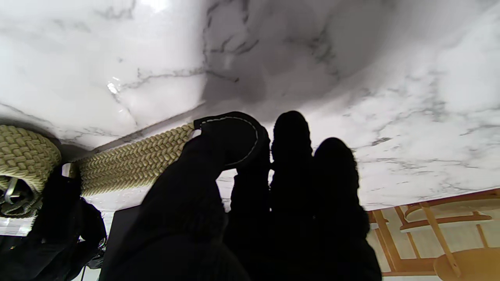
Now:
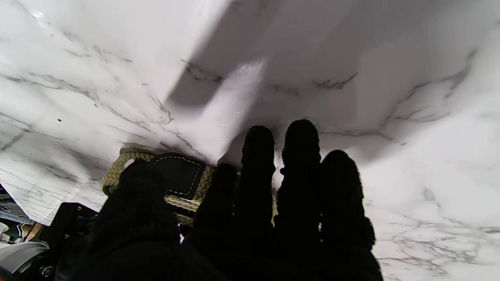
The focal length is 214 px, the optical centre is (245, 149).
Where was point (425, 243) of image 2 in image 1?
hidden
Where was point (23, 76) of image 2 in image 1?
out of view
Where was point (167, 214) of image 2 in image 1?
on the gripper
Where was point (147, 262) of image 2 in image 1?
on the gripper
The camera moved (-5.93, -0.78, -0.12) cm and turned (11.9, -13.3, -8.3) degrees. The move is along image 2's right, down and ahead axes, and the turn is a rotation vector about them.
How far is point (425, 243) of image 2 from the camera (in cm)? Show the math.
In image 1: hidden, so can't triangulate
Depth ≈ 19.1 cm
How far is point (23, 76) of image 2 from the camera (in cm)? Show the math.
In image 1: out of view, so can't triangulate
Depth ≈ 14.1 cm
